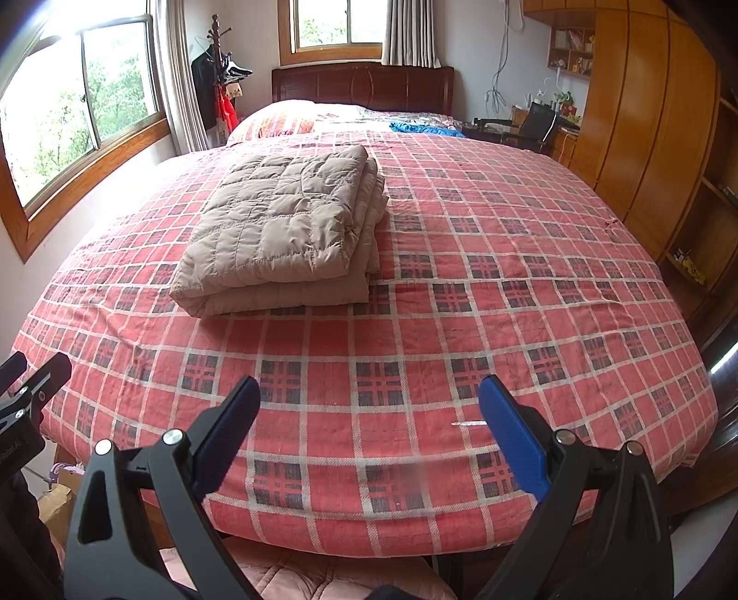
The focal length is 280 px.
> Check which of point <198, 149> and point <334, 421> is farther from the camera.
My answer is point <198, 149>.
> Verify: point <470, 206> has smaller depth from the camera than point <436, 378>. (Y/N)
N
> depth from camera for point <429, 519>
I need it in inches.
It's 6.8 in away.
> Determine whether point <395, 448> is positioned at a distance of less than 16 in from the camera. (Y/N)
Y
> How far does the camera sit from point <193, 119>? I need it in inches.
About 59.8 in from the camera.
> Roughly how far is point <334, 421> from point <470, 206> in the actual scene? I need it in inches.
About 17.1 in apart.
